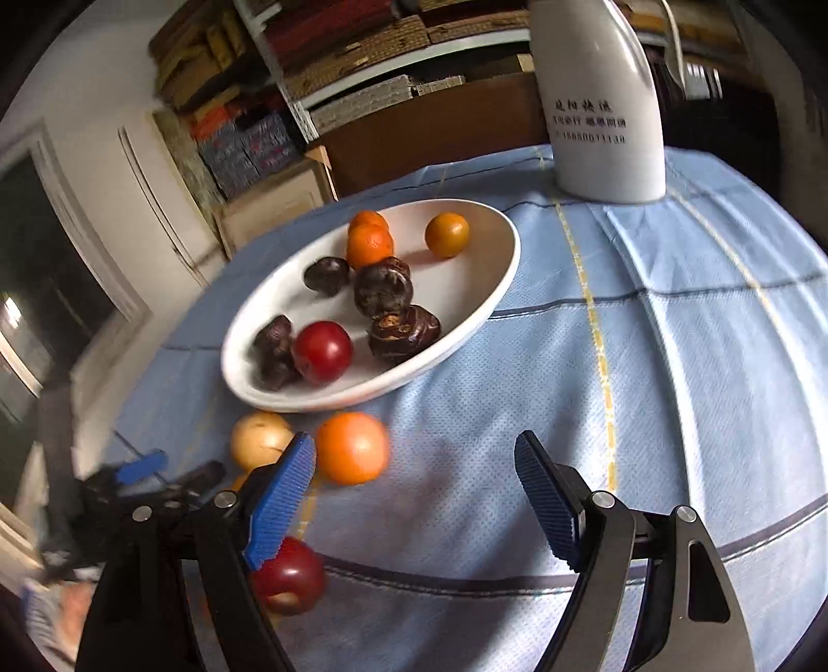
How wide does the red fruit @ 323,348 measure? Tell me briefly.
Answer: That'd be about 3.8 centimeters.
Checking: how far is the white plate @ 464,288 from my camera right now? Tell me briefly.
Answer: The white plate @ 464,288 sits about 22.9 centimeters away.
